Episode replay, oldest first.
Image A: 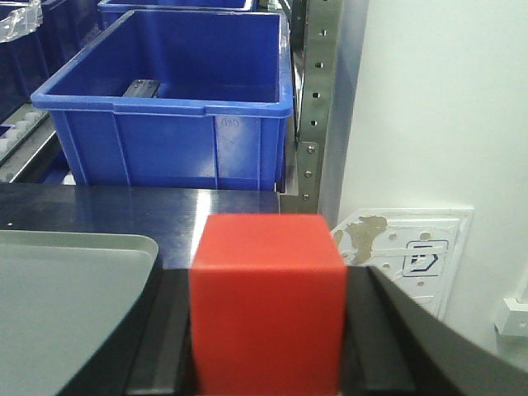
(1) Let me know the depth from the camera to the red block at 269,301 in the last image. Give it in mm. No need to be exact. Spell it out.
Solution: eighty-nine millimetres
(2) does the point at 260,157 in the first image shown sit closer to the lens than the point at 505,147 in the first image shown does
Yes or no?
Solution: yes
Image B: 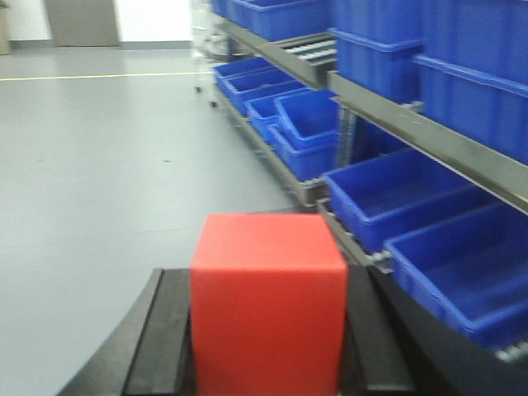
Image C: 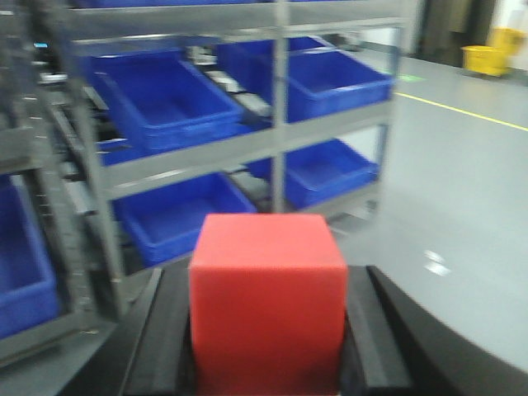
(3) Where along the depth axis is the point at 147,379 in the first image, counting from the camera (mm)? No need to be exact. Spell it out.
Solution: seventy-five millimetres
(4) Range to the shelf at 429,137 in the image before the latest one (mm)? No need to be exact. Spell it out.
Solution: eight hundred ninety-four millimetres
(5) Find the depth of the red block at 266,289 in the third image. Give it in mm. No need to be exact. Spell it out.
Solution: eighty-seven millimetres
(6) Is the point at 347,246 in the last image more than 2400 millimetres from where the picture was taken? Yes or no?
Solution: no
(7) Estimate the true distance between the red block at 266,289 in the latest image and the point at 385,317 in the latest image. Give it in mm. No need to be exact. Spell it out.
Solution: twenty-seven millimetres
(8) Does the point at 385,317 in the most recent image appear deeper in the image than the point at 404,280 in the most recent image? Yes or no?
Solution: no
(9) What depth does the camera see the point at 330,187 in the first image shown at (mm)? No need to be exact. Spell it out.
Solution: eight hundred ninety-one millimetres
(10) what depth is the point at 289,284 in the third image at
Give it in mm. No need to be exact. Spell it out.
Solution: eighty-eight millimetres
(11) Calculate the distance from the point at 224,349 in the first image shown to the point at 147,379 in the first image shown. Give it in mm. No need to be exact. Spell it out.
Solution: sixteen millimetres
